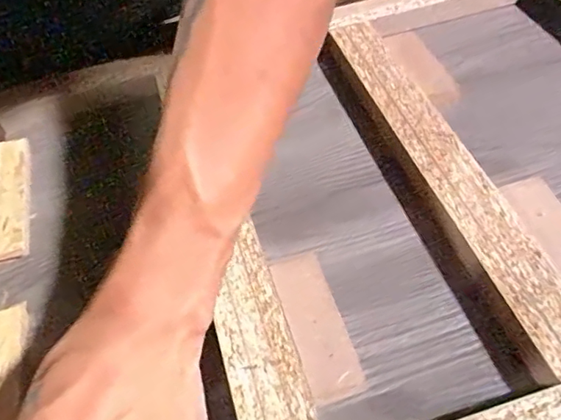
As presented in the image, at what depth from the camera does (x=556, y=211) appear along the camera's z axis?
0.30 metres

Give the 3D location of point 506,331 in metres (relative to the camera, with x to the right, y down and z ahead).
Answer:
(0.118, 0.063, 0.266)

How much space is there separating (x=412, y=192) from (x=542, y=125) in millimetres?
166

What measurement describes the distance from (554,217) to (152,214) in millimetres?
226

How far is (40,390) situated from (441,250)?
0.23 meters

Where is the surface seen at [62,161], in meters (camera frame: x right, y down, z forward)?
(-0.178, -0.040, 0.414)

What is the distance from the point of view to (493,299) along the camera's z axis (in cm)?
27.4

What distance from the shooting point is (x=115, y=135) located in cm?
41.2

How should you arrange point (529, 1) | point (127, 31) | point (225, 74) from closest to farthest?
point (225, 74), point (127, 31), point (529, 1)

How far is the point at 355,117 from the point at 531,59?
0.17 meters

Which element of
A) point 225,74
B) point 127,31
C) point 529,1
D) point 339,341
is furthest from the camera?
point 529,1

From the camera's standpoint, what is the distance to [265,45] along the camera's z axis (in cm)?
23.9

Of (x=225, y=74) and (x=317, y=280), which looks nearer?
(x=225, y=74)

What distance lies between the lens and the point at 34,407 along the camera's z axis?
0.667 ft

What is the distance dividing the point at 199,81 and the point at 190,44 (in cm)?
2.4

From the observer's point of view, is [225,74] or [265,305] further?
[265,305]

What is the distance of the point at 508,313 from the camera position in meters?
0.26

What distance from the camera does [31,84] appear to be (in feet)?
1.35

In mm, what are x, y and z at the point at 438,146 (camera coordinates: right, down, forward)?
(104, -42, 336)

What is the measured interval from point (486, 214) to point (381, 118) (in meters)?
0.10

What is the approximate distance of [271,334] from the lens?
26.5 centimetres

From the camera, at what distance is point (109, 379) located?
0.21m

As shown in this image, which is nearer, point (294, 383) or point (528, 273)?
point (294, 383)
